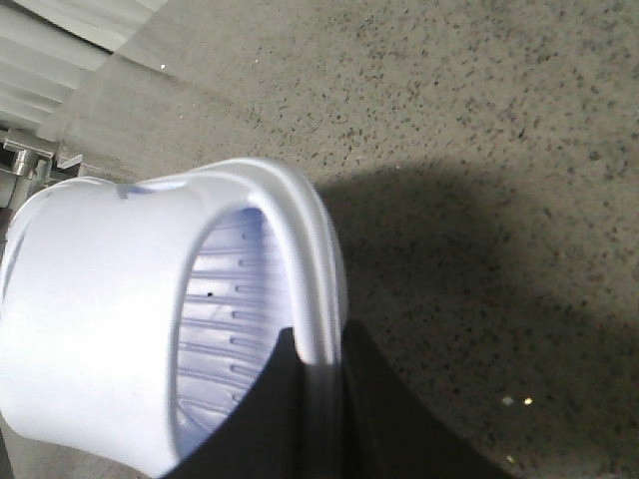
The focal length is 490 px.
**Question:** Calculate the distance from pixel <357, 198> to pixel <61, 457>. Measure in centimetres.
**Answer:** 42.6 centimetres

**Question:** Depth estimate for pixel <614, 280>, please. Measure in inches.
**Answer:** 5.4 inches

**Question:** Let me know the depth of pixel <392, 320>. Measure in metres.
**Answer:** 0.197 metres

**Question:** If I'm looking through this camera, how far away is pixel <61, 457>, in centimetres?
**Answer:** 47.1 centimetres

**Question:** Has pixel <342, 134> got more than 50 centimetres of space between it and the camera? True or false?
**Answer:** false

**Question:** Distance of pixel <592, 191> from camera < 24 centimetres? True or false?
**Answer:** true

